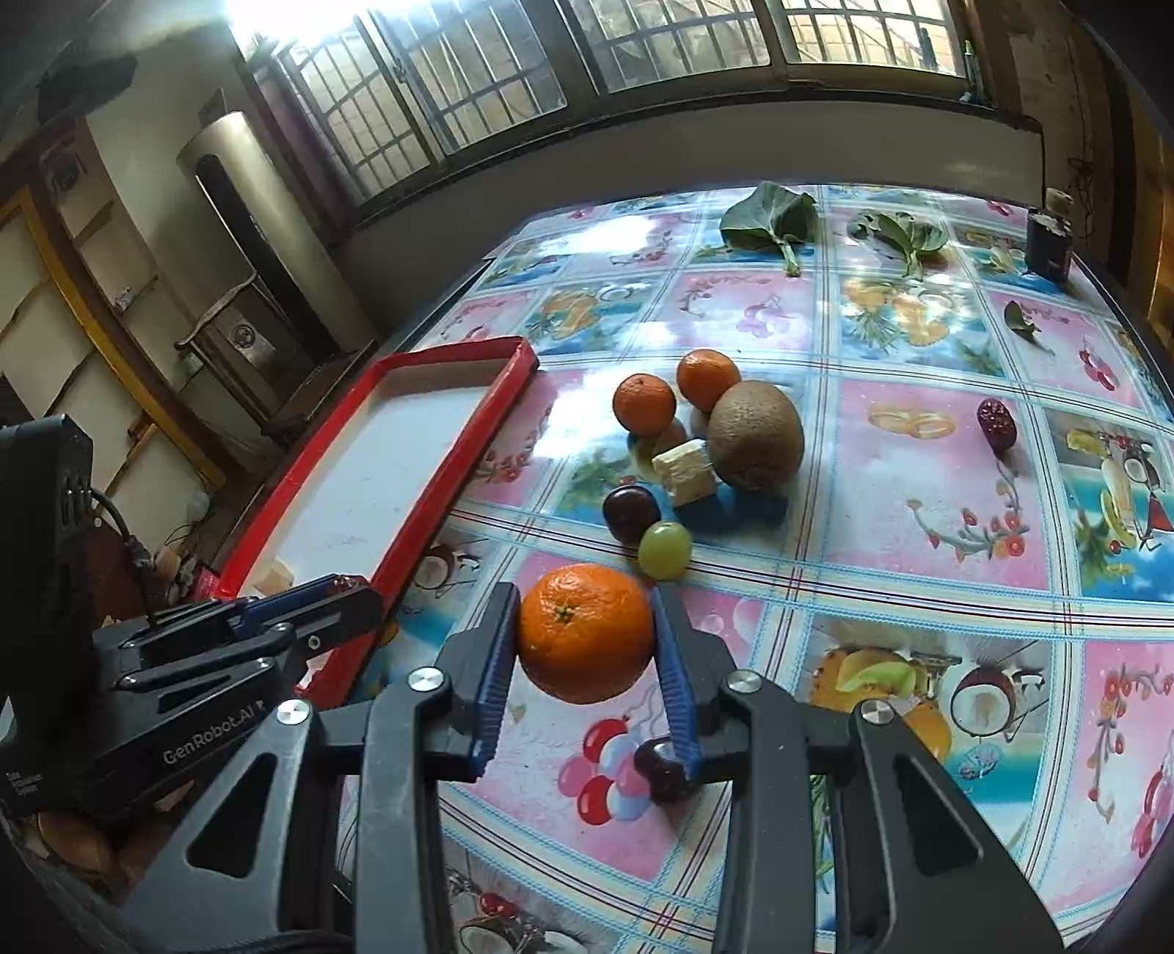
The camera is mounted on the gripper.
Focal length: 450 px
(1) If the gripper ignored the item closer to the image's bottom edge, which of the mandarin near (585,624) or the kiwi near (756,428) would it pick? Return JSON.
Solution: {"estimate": "the kiwi"}
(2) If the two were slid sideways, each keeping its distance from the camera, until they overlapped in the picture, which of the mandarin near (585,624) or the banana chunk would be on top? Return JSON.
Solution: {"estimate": "the mandarin"}
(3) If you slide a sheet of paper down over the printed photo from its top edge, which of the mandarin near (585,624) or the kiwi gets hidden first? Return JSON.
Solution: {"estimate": "the kiwi"}
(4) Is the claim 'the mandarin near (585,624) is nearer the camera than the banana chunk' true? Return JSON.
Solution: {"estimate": "yes"}
